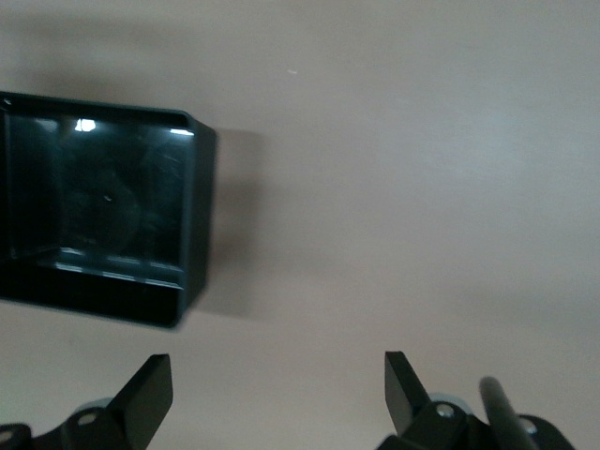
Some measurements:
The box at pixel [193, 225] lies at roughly 402 mm from the camera.
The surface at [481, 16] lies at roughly 403 mm from the camera.
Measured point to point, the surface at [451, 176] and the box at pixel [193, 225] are 309 mm apart.
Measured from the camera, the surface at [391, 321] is 479 mm away.
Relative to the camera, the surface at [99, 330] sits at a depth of 539 mm.
